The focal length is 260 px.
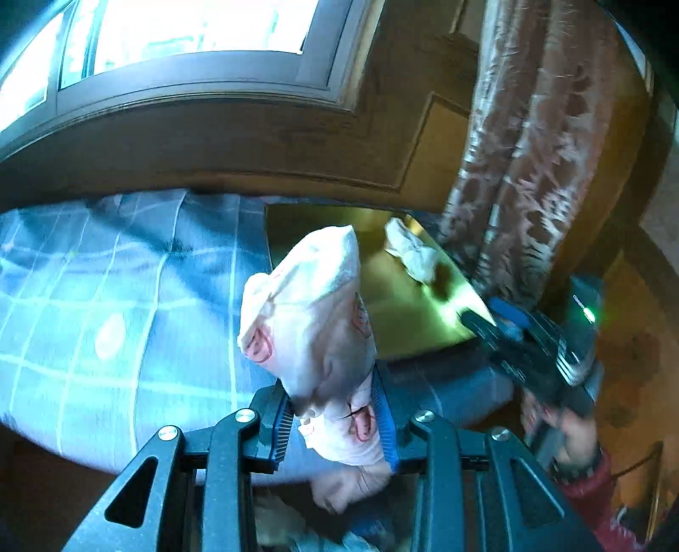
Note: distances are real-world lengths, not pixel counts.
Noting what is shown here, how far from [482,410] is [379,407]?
0.253 metres

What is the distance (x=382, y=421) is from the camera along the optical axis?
89 millimetres

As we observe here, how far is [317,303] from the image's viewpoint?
0.297ft

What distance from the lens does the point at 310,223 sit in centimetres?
39.8

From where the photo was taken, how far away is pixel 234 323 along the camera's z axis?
0.255 meters

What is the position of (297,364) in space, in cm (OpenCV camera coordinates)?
(-1.4, 2.6, 9.3)

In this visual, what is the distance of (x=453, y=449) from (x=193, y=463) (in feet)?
0.264

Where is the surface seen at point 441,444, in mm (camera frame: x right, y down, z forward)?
(32, 45, 64)

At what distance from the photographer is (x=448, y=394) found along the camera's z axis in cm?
26.8

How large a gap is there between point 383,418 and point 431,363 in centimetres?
23.0

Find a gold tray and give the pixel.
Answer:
[407, 322]

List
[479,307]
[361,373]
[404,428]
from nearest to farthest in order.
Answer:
[404,428] → [361,373] → [479,307]

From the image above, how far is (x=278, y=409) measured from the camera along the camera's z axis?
0.281 ft

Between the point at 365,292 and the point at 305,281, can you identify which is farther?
the point at 365,292

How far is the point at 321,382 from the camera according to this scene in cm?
9.9

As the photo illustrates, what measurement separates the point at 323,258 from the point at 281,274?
0.64 inches

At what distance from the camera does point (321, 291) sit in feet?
0.298

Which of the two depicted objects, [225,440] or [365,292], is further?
[365,292]
